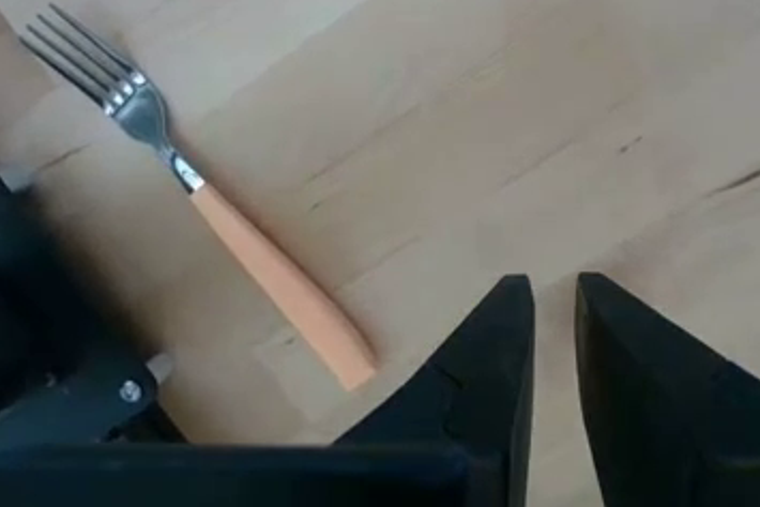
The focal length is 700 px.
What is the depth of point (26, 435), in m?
0.30
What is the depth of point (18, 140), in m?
0.30
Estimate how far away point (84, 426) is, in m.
0.30
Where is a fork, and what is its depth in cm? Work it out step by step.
Location: (73, 50)
Opposite edges: (40, 12), (374, 368)
Apparent size = √((374 - 40)² + (368 - 12)²) = 488 px
Actual size ≈ 20.6 cm
Distance = focal length · actual size / apparent size = 700 · 20.6 / 488 = 29.5 cm
